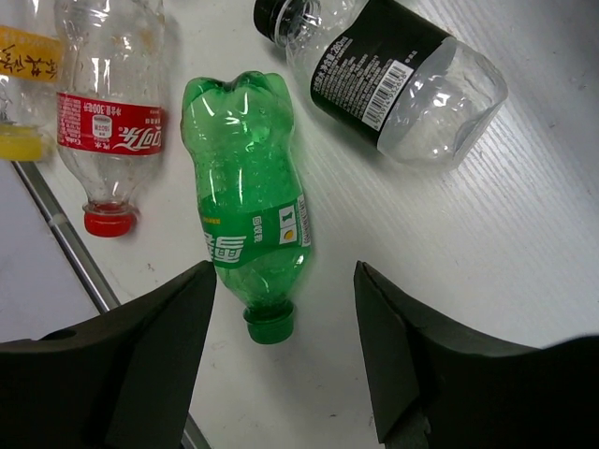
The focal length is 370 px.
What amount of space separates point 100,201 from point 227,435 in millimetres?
197

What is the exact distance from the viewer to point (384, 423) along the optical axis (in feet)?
0.330

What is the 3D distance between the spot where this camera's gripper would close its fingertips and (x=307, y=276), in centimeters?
9.8

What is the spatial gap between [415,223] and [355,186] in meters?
0.043

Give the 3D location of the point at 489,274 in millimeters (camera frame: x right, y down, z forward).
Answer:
(112, 26, 215)

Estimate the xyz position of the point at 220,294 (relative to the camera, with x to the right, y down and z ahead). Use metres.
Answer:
(-0.057, 0.046, 0.265)

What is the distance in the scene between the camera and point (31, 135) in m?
0.267

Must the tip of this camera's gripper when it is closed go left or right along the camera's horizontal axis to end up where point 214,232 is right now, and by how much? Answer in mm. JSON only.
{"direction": "left", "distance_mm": 39}

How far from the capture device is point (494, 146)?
0.205 m

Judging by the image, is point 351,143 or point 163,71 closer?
point 351,143

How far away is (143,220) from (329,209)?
14.2cm

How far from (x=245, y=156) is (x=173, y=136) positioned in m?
0.101

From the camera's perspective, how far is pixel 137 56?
21.8 cm

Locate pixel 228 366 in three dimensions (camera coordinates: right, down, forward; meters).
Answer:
(-0.053, 0.101, 0.271)

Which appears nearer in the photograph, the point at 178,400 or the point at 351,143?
the point at 178,400

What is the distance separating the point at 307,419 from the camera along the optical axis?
25.9cm

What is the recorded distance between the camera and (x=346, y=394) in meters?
0.249

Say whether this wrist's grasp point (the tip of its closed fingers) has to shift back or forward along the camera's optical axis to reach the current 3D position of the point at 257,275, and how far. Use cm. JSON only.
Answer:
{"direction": "forward", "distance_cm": 5.8}

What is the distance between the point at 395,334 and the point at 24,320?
353 millimetres

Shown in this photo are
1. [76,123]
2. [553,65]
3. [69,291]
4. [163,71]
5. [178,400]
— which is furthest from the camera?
[69,291]

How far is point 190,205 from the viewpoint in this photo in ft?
0.861

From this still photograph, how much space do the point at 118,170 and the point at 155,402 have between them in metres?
0.183

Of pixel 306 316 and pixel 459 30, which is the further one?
pixel 306 316

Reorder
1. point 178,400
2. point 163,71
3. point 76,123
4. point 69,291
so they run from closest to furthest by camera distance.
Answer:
point 178,400, point 76,123, point 163,71, point 69,291

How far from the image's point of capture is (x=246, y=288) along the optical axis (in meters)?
0.207

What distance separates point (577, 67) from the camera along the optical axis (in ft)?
0.623

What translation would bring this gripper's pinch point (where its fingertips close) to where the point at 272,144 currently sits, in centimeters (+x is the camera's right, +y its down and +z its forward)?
(-0.8, -6.1, 4.1)
